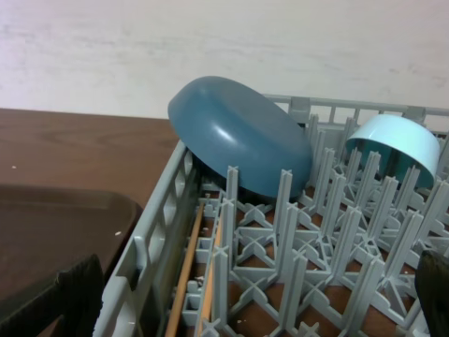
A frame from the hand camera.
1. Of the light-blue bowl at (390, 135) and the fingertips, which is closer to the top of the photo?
The light-blue bowl at (390, 135)
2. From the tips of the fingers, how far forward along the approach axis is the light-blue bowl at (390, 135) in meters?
0.263m
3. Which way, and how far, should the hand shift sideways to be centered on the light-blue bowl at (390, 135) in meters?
Right 0.147m
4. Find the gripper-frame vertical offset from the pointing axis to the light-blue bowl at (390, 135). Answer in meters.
Down 0.041m
